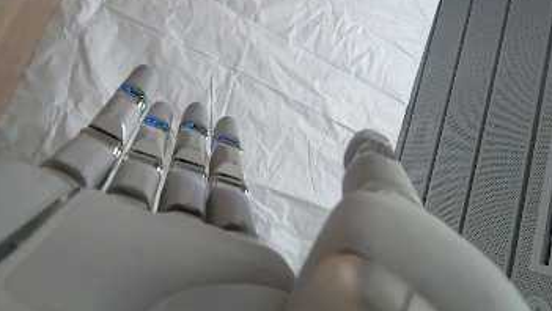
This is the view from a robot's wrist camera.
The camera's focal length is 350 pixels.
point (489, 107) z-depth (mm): 1657
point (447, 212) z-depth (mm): 1638
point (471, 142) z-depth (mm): 1673
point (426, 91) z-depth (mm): 1994
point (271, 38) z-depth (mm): 783
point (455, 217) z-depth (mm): 1599
